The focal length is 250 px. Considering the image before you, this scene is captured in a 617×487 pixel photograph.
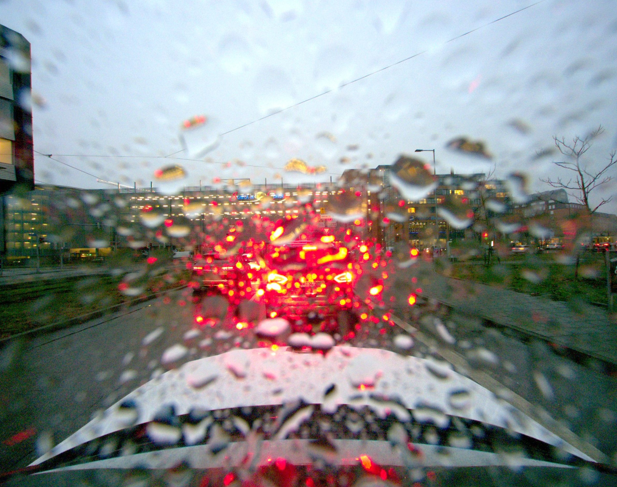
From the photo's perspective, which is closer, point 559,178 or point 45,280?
point 559,178

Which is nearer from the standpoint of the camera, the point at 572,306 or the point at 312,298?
the point at 312,298

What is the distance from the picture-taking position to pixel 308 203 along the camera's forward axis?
89.5ft

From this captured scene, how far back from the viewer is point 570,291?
7.22 meters

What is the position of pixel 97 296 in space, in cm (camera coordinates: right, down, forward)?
(-738, 182, 859)

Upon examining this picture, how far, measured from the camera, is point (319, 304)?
4696 millimetres

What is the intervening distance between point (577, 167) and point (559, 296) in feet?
16.1

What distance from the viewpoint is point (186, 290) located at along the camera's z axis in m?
10.1

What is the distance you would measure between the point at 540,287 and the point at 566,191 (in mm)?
3534

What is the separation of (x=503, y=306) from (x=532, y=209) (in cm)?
3583

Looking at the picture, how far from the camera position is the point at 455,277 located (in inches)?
430

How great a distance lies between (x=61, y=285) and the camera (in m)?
12.4

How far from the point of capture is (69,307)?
651 cm

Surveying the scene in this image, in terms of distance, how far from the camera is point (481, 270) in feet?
45.2

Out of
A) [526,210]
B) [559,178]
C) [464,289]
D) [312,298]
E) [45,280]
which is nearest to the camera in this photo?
[312,298]

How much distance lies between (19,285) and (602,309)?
23.2 m

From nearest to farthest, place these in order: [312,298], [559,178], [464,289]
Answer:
1. [312,298]
2. [464,289]
3. [559,178]

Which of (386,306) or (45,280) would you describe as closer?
(386,306)

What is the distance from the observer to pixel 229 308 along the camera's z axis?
989 cm

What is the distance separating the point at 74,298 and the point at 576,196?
17394 millimetres

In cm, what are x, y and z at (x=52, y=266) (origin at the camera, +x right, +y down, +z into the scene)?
(-4549, 398, 4363)

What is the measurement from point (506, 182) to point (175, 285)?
62.7 ft

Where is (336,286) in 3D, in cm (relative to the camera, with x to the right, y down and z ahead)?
(54, 82, 488)
